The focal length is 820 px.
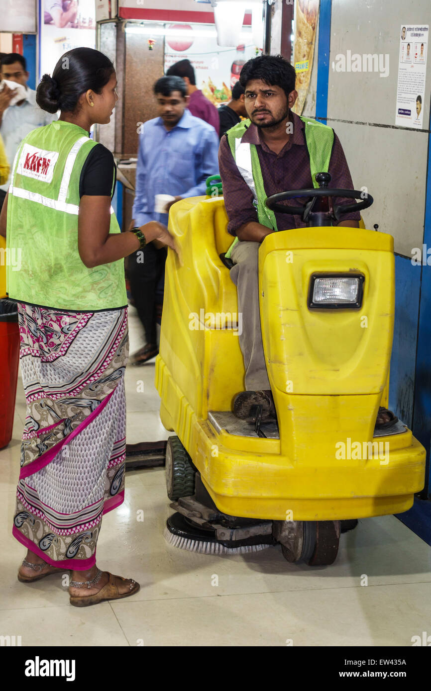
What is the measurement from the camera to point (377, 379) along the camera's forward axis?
101 inches

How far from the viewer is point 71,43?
39.9 ft

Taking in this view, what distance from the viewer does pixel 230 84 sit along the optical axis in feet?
31.5

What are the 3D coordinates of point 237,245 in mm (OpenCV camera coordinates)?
(81, -364, 2982)

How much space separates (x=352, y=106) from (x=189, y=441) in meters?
1.91

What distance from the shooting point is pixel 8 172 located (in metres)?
4.48

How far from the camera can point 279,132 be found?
10.2ft

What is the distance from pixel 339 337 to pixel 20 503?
1.24 meters

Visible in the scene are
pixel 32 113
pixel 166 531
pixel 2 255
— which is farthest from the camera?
pixel 32 113

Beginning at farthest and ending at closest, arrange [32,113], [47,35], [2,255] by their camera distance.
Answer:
[47,35]
[32,113]
[2,255]

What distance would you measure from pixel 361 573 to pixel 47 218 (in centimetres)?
164

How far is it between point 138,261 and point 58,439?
2887 mm

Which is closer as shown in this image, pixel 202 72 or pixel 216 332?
pixel 216 332

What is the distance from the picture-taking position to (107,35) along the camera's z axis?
848 centimetres

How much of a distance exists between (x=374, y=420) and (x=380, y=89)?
1.67 metres

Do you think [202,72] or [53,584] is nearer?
[53,584]

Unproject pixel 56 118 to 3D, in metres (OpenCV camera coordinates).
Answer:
(-1.75, -2.51, 9.04)

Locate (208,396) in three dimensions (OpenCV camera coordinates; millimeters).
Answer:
(-26, 181, 2910)

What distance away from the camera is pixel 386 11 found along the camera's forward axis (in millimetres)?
3488

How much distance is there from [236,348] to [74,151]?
88 centimetres

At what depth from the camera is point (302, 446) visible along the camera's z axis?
254cm

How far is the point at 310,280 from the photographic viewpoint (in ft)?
8.16

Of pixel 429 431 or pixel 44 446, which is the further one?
pixel 429 431
